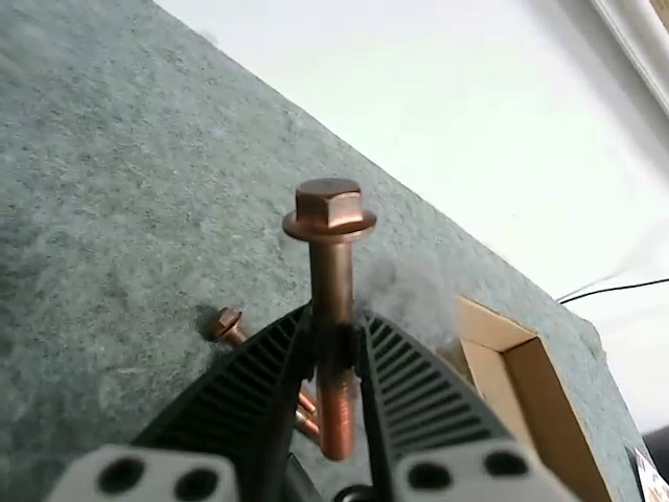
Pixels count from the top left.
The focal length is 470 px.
> If I'm looking through this camera, how far away is the bolt @ column 332, row 263?
(1) 206 millimetres (2) 115 millimetres
(2) 115 millimetres
> Looking at this photo, is the spot at pixel column 92, row 280 or the spot at pixel column 348, row 176 farther from where the picture was taken?
(1) the spot at pixel column 348, row 176 (2) the spot at pixel column 92, row 280
(1) the spot at pixel column 348, row 176
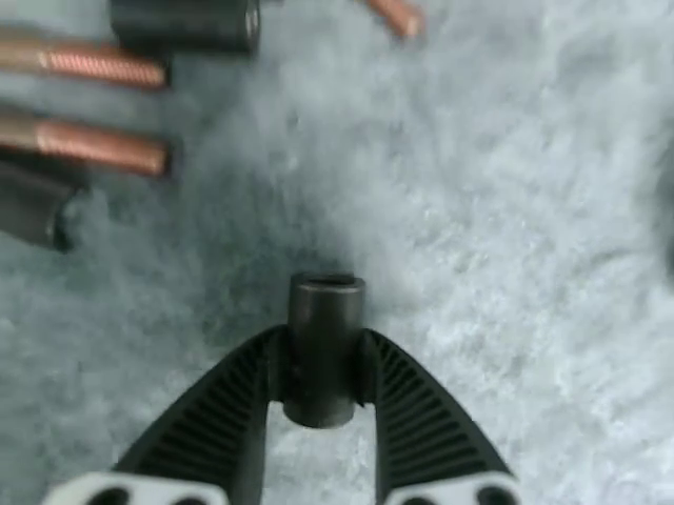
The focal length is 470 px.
> If I'm looking through this camera, how far away is the spot at pixel column 349, row 431?
(1) 247 millimetres (2) 66 millimetres (3) 128 millimetres
(3) 128 millimetres
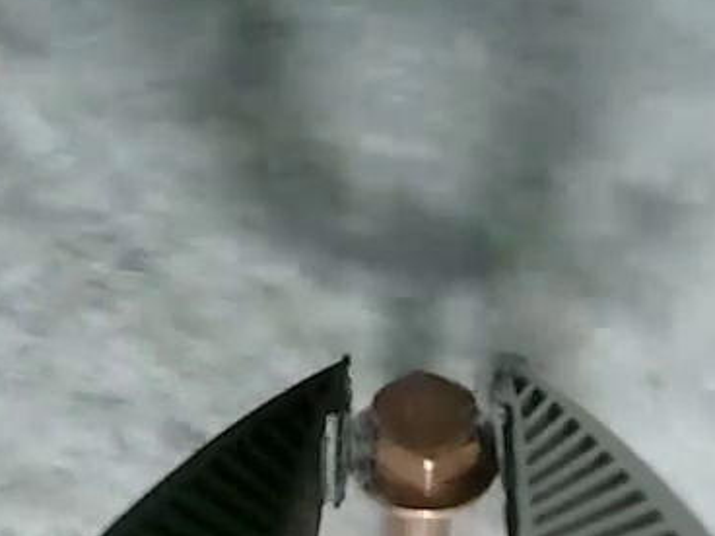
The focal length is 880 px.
> If I'm looking through this camera, how far away is the spot at pixel column 30, row 96?
(1) 136 millimetres (2) 406 millimetres (3) 235 millimetres
(1) 136 millimetres
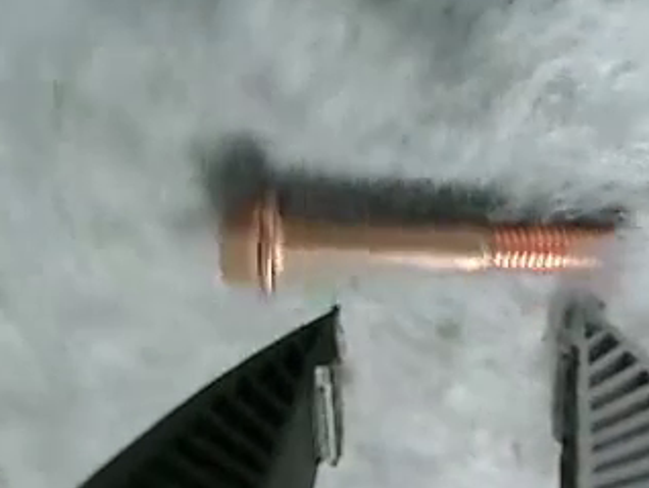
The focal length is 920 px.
> If I'm looking through this camera, how far away is the copper bolt @ column 411, row 244?
(1) 78 millimetres (2) 52 millimetres (3) 177 millimetres (4) 118 millimetres
(3) 177 millimetres
